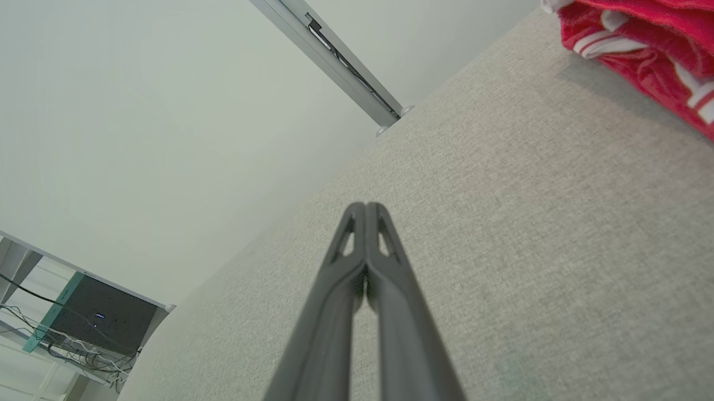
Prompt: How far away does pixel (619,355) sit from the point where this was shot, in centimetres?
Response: 12.7 centimetres

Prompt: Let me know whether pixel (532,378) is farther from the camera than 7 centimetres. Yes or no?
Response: yes

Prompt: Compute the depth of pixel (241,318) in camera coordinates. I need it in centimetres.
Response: 38.2 centimetres

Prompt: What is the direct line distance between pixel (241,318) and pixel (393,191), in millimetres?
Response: 229 millimetres

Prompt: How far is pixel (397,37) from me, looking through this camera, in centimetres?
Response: 60.5 centimetres

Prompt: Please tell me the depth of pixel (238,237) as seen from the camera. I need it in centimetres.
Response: 95.4 centimetres

